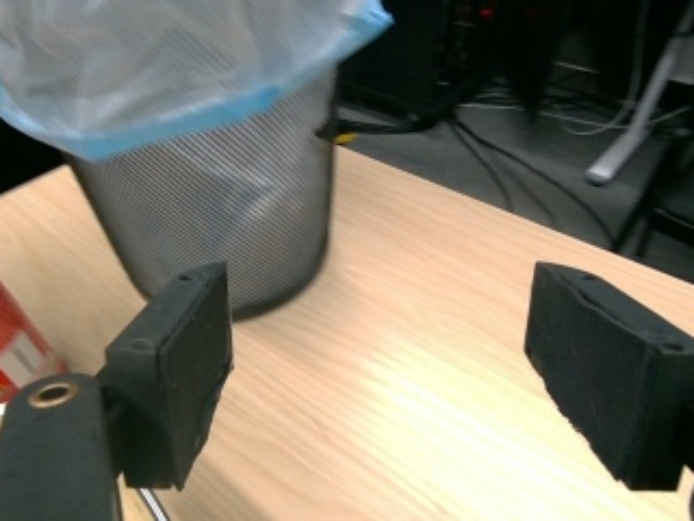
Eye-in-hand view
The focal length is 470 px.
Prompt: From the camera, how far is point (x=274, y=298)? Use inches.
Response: 15.3 in

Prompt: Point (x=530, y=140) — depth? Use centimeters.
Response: 182.6 cm

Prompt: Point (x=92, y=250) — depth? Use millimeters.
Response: 448 mm

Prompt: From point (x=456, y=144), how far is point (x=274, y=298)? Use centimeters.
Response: 156.7 cm

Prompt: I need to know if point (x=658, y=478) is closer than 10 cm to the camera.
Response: yes

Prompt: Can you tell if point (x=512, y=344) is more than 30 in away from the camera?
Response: no

